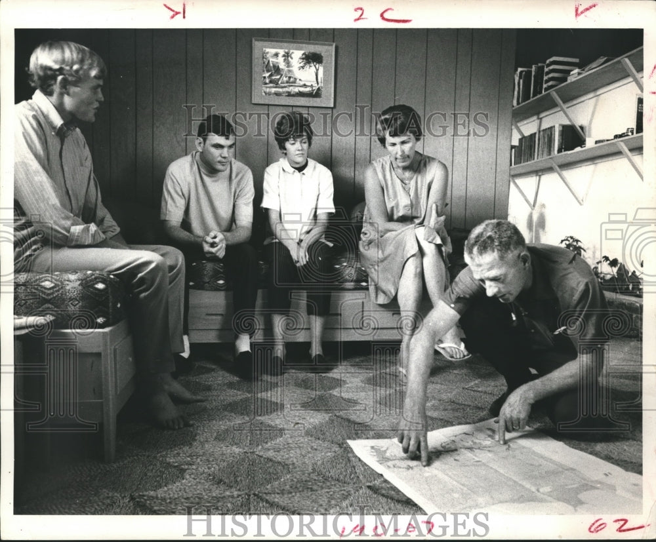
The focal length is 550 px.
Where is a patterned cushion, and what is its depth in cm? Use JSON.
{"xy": [71, 298], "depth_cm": 175.0}
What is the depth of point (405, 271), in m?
1.964
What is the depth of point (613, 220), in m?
1.872
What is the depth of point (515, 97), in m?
1.993
